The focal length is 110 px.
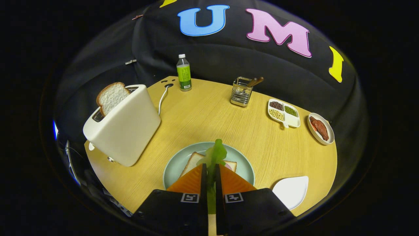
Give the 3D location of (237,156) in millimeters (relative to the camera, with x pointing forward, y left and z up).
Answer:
(247, -60, -96)

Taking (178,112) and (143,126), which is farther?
(178,112)

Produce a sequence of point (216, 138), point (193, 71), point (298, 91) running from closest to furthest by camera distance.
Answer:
1. point (216, 138)
2. point (298, 91)
3. point (193, 71)

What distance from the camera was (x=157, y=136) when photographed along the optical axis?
1.029 ft

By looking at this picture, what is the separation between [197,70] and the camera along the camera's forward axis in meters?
0.631

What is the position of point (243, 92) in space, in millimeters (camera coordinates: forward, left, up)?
(400, -125, 136)

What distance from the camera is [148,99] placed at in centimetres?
26.2

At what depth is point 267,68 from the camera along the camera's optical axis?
0.459m

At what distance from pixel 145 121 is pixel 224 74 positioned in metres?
0.530

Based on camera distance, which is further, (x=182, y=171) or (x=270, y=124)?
(x=270, y=124)

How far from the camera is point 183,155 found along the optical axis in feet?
0.819

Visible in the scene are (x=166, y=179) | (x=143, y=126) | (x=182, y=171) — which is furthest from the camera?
(x=143, y=126)

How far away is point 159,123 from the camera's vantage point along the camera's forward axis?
1.104 ft

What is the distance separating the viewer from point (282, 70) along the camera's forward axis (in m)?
0.425

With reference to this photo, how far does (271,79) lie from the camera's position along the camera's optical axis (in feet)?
1.627

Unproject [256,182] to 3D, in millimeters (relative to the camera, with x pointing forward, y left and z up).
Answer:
(213, -111, -171)

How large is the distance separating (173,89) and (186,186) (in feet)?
1.896

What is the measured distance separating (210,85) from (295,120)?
49.3 centimetres

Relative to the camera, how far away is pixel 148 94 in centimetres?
25.8

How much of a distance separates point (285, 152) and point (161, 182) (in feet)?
1.226

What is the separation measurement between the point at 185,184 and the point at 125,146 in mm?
219

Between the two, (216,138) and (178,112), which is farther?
(178,112)

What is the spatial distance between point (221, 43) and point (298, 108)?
592mm
